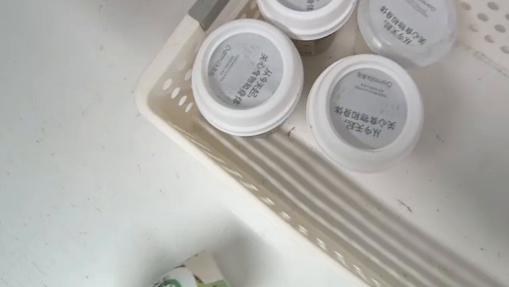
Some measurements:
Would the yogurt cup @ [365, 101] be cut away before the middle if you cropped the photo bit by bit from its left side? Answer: no
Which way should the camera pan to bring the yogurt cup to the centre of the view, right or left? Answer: right
